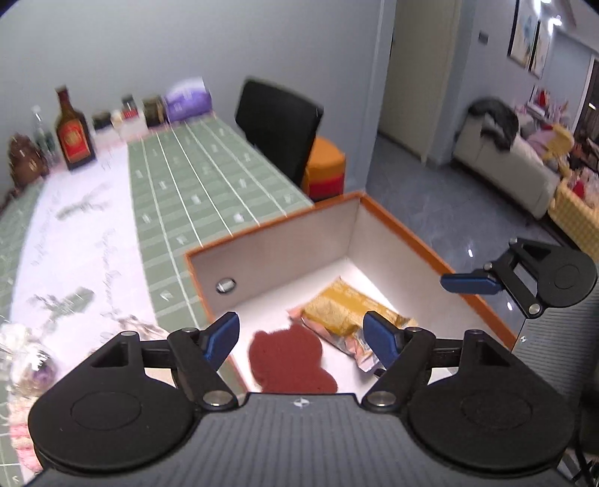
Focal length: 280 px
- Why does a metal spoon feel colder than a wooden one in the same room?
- Metal conducts heat away from your hand faster than wood does.
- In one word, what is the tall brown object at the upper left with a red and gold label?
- Bottle
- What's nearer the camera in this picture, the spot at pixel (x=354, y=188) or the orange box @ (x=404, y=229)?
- The orange box @ (x=404, y=229).
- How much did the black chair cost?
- Can't tell from the photo.
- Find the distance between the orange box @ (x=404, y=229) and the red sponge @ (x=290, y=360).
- Roughly 18.1cm.
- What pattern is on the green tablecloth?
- It has pale lines running across it in a grid.
